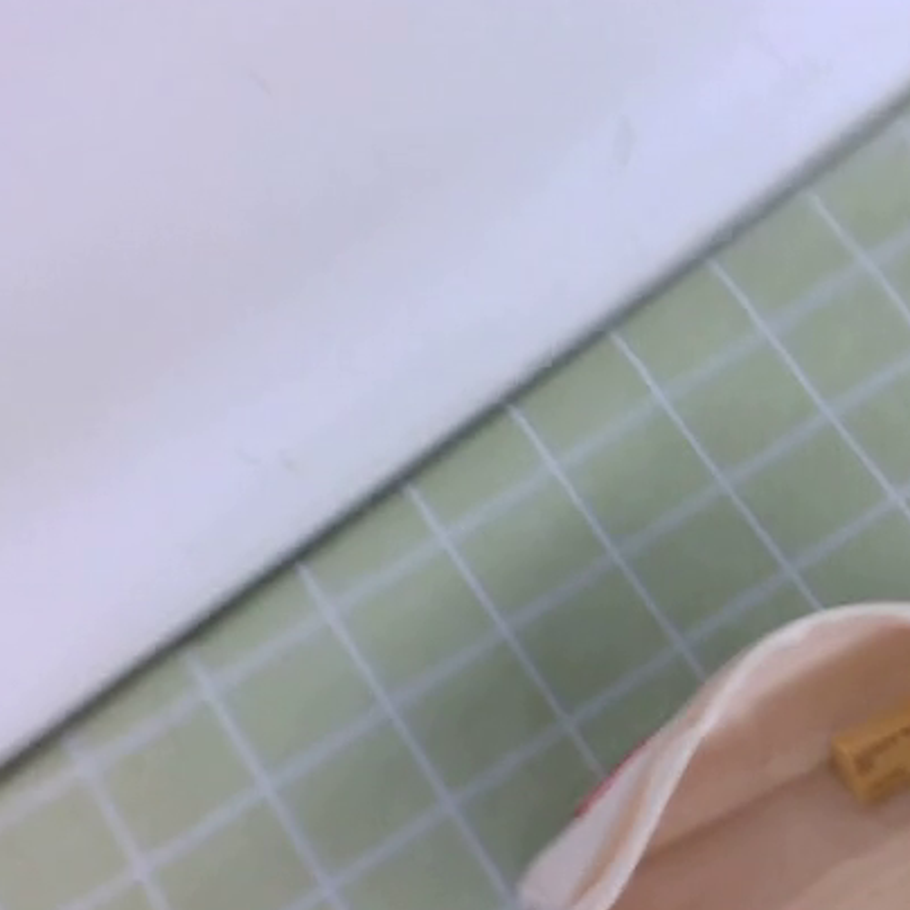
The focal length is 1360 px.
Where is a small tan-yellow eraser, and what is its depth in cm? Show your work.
Location: (888, 753)
Endpoints: (873, 718), (904, 788)
Size in pixels = √((904 − 873)² + (788 − 718)²) = 77 px
Physical size ≈ 2.6 cm
Distance from the camera = focal length × physical size ÷ size in pixels = 1360 × 2.6 ÷ 77 = 45.9 cm
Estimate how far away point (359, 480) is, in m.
0.525
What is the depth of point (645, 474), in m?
0.539
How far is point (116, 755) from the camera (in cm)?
50.5
